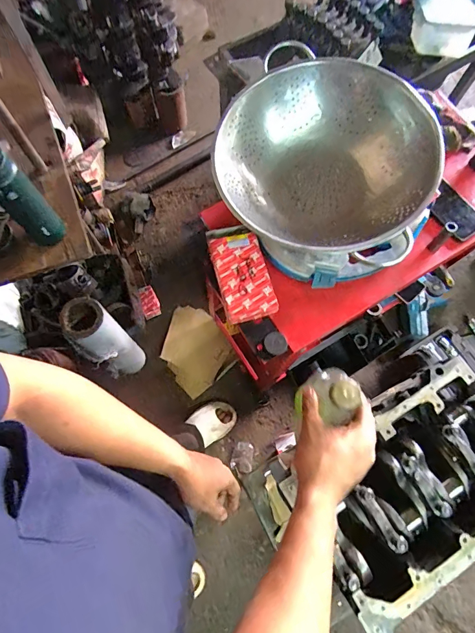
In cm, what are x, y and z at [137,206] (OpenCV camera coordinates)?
(-41.2, -45.4, 153.6)

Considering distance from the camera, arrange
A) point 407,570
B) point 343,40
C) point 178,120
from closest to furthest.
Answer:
point 407,570 → point 343,40 → point 178,120

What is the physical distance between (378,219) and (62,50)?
1798mm

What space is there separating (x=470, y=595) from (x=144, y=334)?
1396mm

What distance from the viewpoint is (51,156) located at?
1015mm

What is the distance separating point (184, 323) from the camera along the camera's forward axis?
141.8 centimetres

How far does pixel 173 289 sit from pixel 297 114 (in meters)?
0.908

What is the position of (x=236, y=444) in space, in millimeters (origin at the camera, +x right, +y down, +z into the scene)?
(-3, 444, 1298)

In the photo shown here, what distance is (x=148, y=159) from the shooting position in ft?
5.424

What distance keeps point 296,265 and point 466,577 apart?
1.233 meters

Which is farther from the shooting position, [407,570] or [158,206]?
[158,206]

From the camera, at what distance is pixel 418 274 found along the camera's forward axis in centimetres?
72.6

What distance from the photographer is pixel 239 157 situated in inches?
25.66

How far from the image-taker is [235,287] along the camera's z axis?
0.661 meters

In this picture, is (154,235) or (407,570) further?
(154,235)

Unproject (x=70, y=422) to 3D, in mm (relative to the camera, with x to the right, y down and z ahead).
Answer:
(-168, 106, 374)

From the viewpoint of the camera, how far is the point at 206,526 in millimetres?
1249

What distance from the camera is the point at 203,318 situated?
1403 millimetres

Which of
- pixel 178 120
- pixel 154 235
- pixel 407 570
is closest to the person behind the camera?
pixel 407 570

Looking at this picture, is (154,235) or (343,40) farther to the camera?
(154,235)

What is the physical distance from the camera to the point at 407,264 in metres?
0.731

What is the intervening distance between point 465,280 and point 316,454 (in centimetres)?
138.7

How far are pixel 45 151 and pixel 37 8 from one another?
97.5 cm
